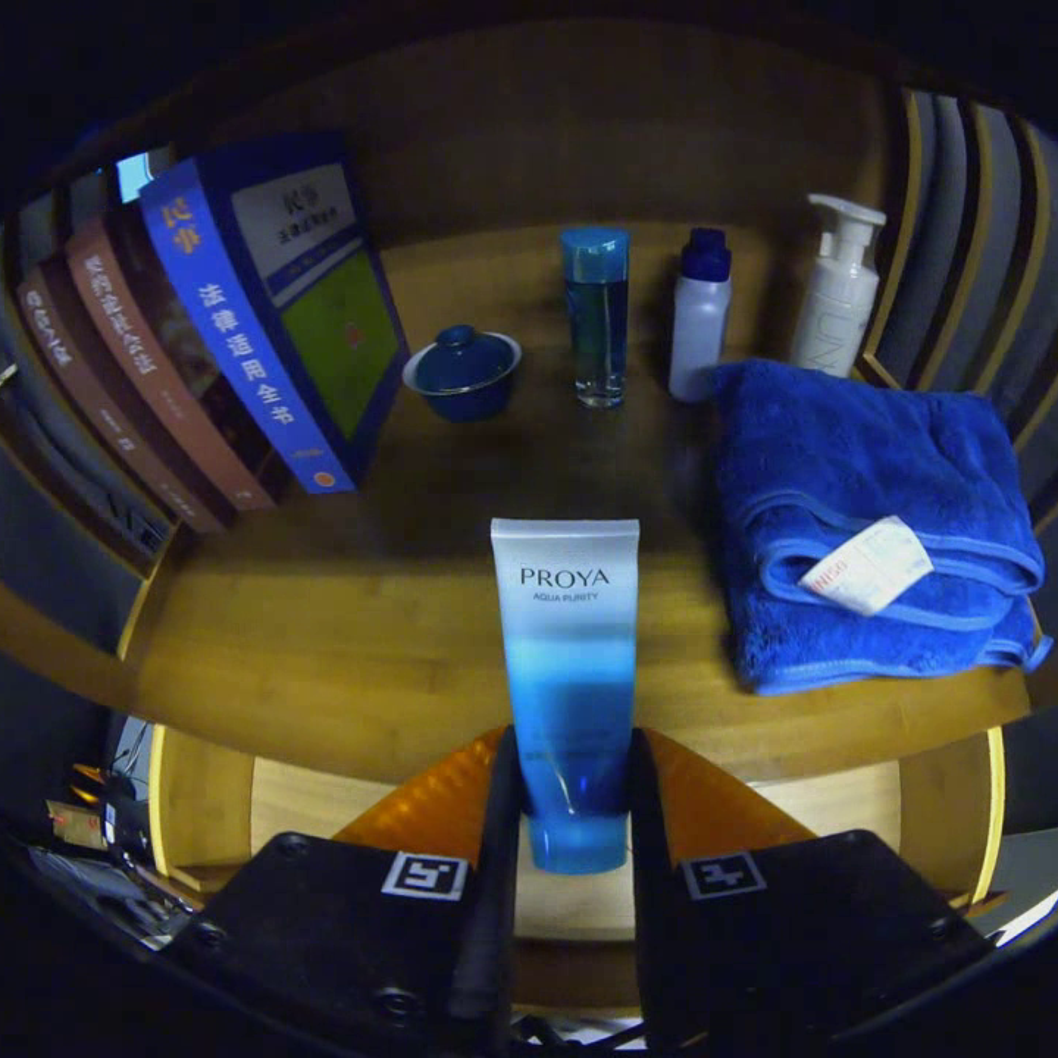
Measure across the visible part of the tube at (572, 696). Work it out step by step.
Physical size ≈ 2.8 cm
Edges: (510, 696), (632, 697)
Size in the image = √((632 - 510)² + (697 - 696)²) = 122 px
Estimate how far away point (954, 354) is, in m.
0.21
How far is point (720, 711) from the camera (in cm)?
19.3
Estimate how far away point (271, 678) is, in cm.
21.0
